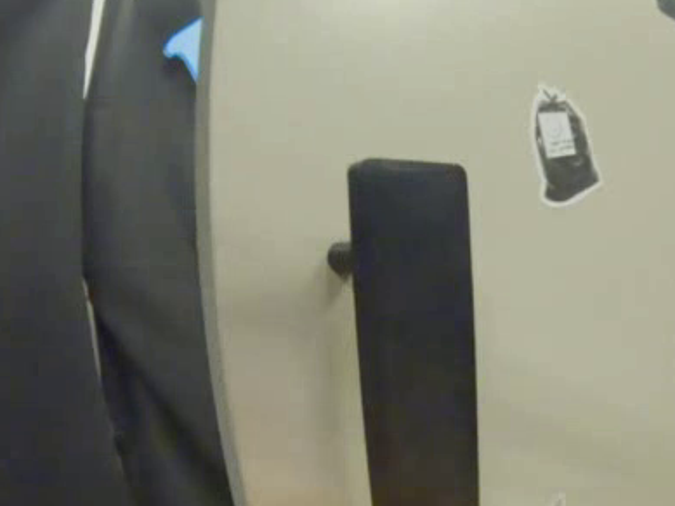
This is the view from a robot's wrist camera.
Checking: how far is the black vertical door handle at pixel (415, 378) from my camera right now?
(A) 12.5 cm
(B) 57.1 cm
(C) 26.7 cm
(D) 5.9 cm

A

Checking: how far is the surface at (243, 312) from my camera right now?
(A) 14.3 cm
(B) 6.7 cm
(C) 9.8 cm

A

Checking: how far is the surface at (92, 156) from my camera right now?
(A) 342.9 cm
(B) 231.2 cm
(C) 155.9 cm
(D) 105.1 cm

D

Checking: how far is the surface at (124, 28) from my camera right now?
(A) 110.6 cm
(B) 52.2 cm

A

